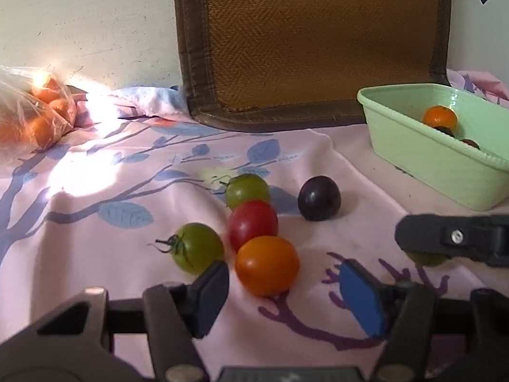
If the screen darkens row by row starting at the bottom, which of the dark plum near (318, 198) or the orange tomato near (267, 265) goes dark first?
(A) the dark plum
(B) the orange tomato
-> (B)
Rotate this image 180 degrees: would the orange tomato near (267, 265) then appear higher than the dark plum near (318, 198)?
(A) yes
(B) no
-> (A)
